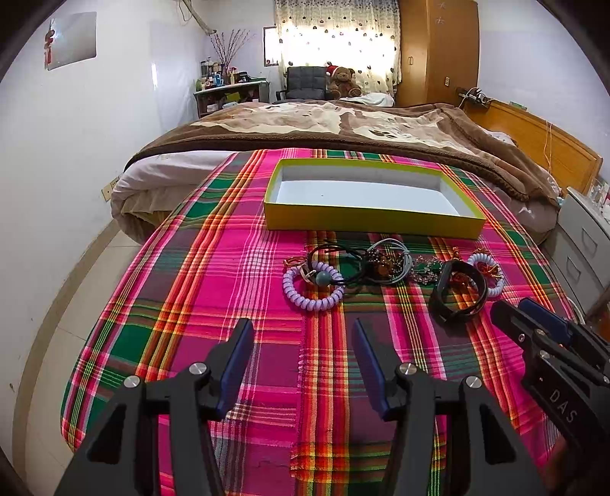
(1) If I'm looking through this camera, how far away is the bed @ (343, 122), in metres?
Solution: I'd say 1.027 metres.
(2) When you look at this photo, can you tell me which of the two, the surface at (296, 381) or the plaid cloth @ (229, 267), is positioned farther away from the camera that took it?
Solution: The farther one is the plaid cloth @ (229, 267).
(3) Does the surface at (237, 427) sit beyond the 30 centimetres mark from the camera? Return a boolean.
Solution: false
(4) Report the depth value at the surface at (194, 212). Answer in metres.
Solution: Depth: 0.290 metres.
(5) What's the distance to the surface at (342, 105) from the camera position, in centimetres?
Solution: 148.5 centimetres from the camera.
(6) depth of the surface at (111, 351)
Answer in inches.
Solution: It's roughly 5.6 inches from the lens.
